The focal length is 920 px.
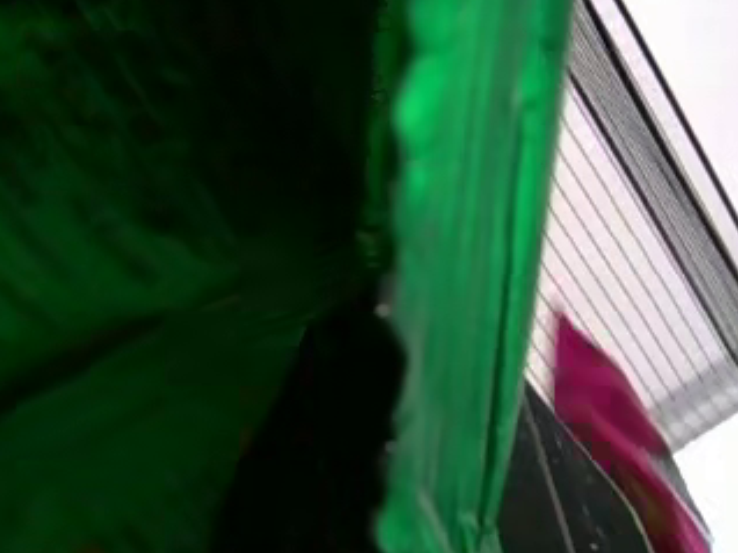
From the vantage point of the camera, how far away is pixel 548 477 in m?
0.074

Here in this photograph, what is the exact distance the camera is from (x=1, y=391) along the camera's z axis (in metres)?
0.121

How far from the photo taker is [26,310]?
11.7 cm

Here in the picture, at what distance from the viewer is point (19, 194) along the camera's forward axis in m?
0.112

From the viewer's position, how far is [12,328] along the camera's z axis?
11.8cm

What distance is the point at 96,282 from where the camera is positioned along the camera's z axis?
118 mm

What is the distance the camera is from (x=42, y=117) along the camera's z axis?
0.356 ft

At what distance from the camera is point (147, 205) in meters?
0.114

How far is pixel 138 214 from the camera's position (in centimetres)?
11.5
